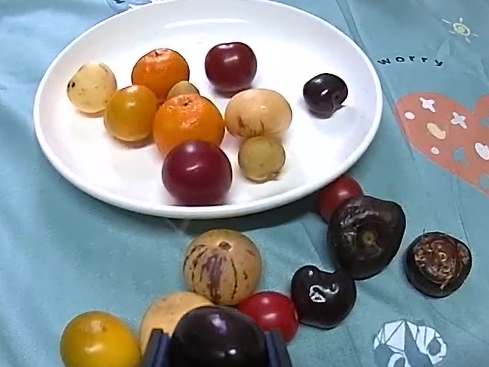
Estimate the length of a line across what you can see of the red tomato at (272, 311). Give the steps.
Actual size: about 2.9 cm
Edges: (248, 297), (298, 326)
Size in pixels = sqrt((298 - 248)^2 + (326 - 297)^2) = 58 px
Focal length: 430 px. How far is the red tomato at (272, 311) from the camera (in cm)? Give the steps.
Distance from the camera = focal length * actual size / size in pixels = 430 * 2.9 / 58 = 21.5 cm
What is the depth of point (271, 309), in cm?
20.5
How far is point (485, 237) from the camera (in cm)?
25.6
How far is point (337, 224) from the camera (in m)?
0.23
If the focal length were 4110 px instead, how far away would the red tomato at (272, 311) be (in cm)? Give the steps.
Distance from the camera = focal length * actual size / size in pixels = 4110 * 2.9 / 58 = 205.5 cm
